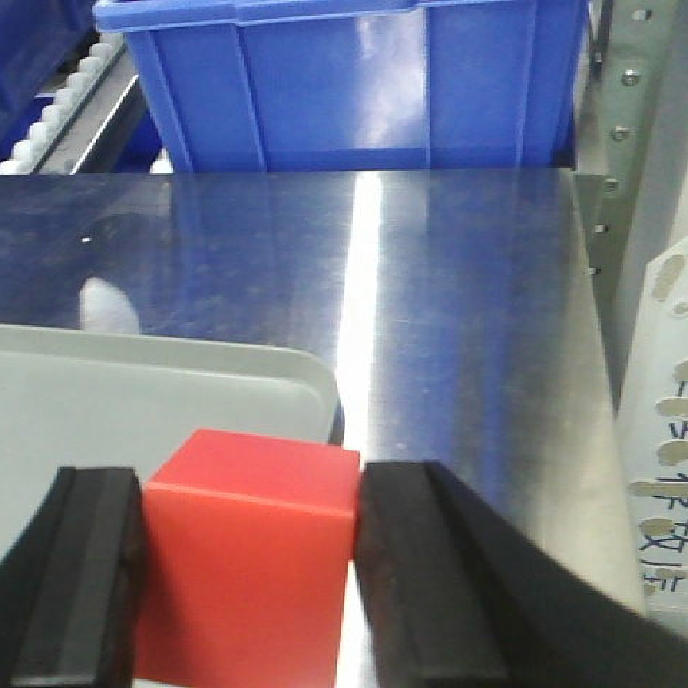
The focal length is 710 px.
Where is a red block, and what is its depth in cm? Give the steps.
Pixel: (244, 581)
Edges: (149, 554), (348, 572)
Size in pixels = √((348 − 149)² + (572 − 554)²) = 200 px
Physical size ≈ 3.0 cm
Distance from the camera = focal length × physical size ÷ size in pixels = 710 × 3.0 ÷ 200 = 10.7 cm
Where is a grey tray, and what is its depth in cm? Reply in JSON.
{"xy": [6, 429], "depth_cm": 39.5}
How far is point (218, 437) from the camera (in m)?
0.134
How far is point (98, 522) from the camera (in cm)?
9.8
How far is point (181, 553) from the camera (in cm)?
10.6
